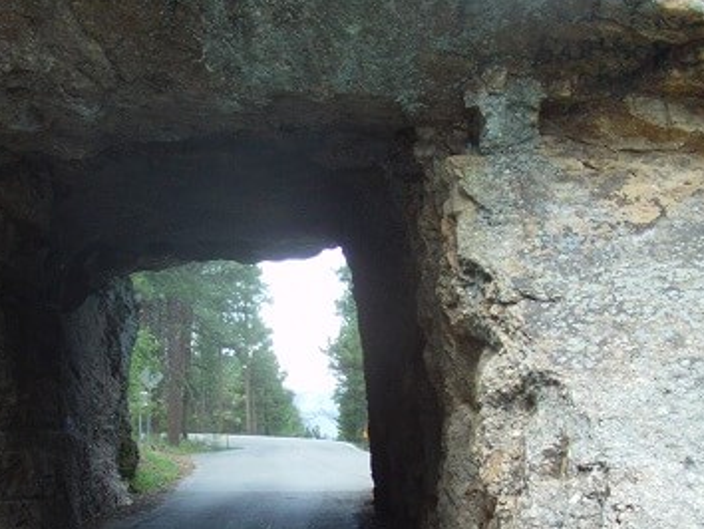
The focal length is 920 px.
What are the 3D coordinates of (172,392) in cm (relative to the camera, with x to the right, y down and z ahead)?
(-633, 450, 3171)

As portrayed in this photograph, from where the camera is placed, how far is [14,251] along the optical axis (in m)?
9.75

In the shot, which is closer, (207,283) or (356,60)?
(356,60)

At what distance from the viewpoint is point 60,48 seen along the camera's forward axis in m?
6.89

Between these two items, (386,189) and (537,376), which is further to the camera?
(386,189)

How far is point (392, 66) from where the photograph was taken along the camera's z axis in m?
7.27

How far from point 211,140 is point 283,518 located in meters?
6.58

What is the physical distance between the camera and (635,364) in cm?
578

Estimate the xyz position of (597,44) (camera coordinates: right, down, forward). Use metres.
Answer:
(1.80, -1.61, 7.15)

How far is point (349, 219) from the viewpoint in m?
12.3

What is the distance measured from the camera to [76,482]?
12524 millimetres

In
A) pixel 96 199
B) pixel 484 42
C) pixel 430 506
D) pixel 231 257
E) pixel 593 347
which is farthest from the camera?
pixel 231 257

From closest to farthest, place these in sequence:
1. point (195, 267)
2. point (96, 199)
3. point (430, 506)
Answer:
point (430, 506) < point (96, 199) < point (195, 267)

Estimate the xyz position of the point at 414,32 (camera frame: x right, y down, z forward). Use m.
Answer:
(0.45, -1.69, 7.02)

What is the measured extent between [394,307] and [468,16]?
5.00 m

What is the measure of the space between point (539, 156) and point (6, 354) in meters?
6.03

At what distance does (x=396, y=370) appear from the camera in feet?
39.3

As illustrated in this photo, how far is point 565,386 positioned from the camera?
19.0ft

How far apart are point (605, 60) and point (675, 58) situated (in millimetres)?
488

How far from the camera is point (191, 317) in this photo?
3306 cm

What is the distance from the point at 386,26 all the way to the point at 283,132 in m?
2.01

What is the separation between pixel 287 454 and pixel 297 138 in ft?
75.6

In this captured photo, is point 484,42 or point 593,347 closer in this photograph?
point 593,347
